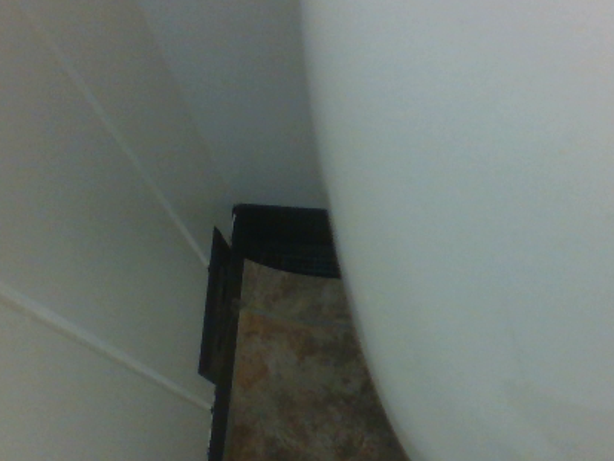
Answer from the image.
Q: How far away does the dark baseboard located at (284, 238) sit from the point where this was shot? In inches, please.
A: 29.5 inches
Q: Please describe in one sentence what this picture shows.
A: The picture shows a narrow corner of a room, with pale walls, black trim along their base and a mottled brown floor, partly hidden by a large, smooth white object with a curved edge on the right.
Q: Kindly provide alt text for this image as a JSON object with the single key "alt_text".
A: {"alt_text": "A corner of a room with pale walls, black trim and a mottled brown floor, partly blocked by a curved white object."}
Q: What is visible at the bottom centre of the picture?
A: It is a floor with a mottled brown and grey, stone-like surface.
